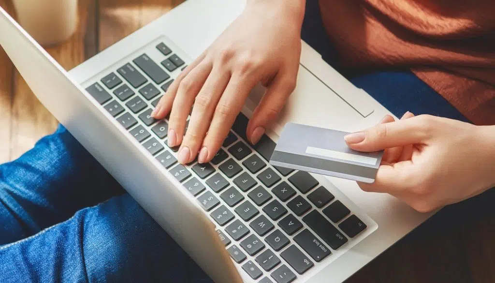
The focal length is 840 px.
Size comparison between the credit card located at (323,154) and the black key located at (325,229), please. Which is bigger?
credit card
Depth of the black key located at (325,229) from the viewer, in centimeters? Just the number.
70.1
